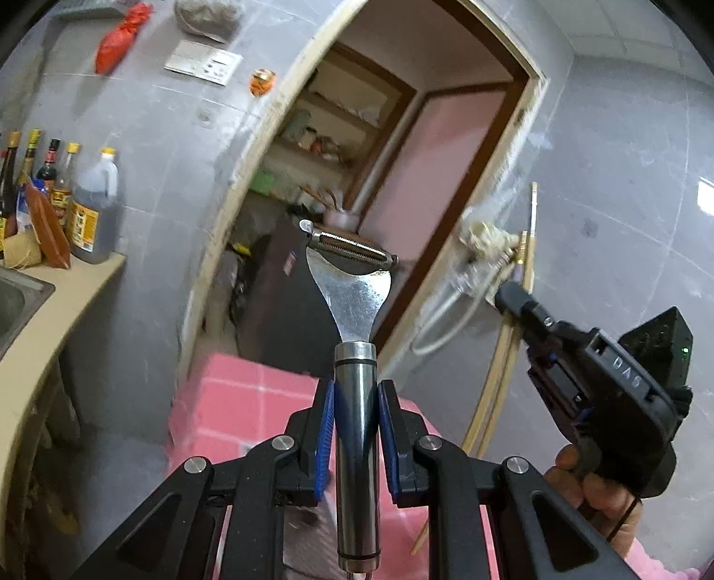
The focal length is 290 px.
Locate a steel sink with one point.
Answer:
(8,306)

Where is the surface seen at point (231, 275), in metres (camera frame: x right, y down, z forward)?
(-0.730, -0.094, 1.576)

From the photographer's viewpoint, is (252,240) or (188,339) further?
(252,240)

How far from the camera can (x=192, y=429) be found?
0.32 meters

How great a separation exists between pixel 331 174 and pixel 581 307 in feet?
5.99

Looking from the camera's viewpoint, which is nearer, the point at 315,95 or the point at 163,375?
the point at 163,375

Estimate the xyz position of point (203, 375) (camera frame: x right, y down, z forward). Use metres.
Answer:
(-0.254, 0.137, 0.413)

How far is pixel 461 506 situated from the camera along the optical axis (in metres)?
0.05

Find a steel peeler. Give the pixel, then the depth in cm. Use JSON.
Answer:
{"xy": [352, 287], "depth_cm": 15.2}

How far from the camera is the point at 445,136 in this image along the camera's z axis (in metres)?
1.43

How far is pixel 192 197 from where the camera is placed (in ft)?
1.90

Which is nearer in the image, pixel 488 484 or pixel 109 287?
pixel 488 484

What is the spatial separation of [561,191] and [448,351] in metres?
0.73

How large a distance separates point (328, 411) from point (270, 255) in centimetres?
147.7

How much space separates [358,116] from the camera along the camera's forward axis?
1.78 m

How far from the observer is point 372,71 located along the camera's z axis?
1608 mm

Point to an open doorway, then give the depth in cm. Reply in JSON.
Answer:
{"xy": [406, 174], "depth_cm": 164.6}

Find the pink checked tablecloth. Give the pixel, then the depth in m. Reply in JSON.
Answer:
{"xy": [238, 400], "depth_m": 0.390}

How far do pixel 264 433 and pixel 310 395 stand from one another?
125mm

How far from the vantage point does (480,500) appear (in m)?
0.06

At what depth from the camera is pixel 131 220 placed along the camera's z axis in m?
0.53
